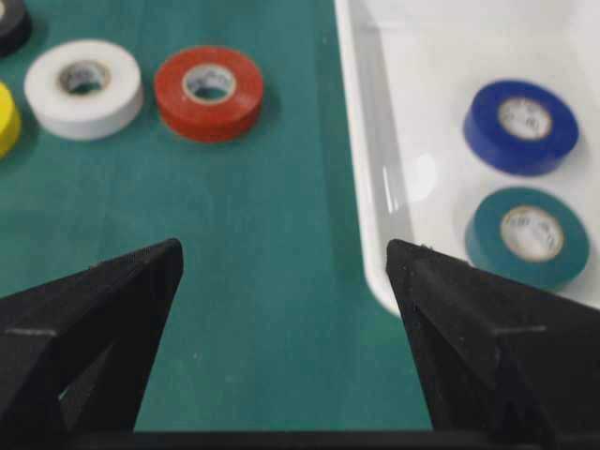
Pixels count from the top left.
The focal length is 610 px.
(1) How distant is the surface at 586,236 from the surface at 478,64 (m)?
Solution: approx 0.170 metres
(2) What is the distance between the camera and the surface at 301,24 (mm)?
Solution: Roughly 478 millimetres from the viewpoint.
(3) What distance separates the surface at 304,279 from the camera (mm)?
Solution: I'd say 362 millimetres.
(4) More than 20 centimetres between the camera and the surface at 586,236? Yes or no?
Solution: Yes
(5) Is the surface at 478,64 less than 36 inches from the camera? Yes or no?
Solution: Yes
